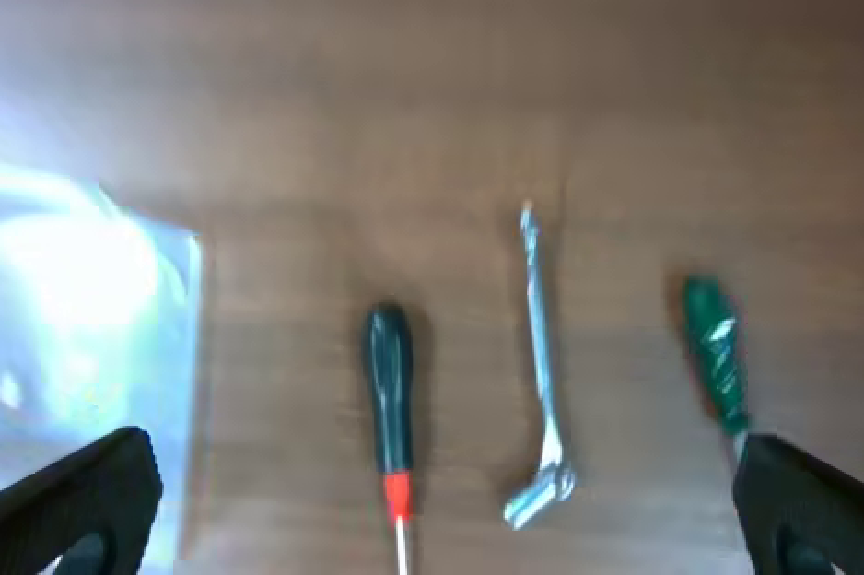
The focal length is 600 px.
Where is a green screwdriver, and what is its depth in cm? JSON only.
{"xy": [708, 316], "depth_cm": 27.4}
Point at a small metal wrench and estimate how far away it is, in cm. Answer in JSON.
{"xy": [553, 483], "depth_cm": 27.9}
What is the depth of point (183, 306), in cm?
28.3
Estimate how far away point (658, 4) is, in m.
0.292
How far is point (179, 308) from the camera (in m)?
0.283
